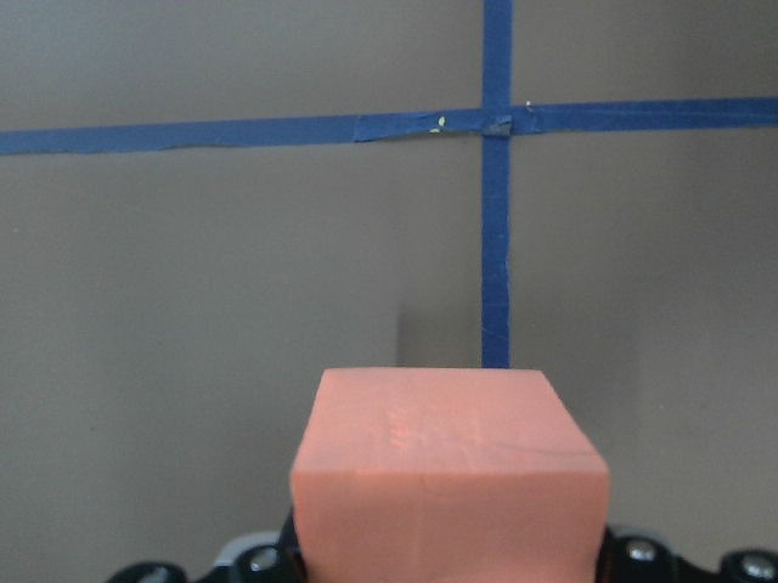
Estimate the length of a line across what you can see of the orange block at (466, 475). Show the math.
Physical size ≈ 5.9 cm
Opposite edges: (291, 475), (608, 475)
Size in the image = 608 - 291 = 317 px
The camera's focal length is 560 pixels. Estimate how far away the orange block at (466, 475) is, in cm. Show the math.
Distance = focal length * physical size / size in the image = 560 * 5.9 / 317 = 10.4 cm
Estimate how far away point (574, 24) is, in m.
0.20
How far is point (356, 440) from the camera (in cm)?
11.7
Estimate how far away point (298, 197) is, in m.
0.21
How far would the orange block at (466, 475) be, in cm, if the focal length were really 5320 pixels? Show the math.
Distance = focal length * physical size / size in the image = 5320 * 5.9 / 317 = 99.0 cm
